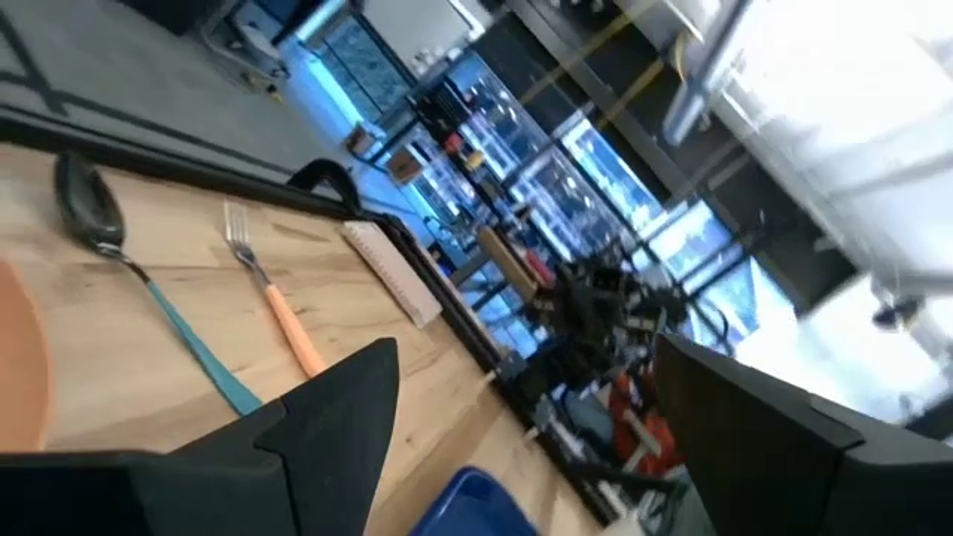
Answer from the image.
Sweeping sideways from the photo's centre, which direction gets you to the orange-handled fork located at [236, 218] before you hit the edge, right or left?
left
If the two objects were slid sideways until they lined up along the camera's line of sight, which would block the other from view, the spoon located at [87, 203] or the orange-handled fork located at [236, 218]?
the spoon
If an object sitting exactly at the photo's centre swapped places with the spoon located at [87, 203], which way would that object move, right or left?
left
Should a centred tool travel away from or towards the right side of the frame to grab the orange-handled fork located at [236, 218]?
away from
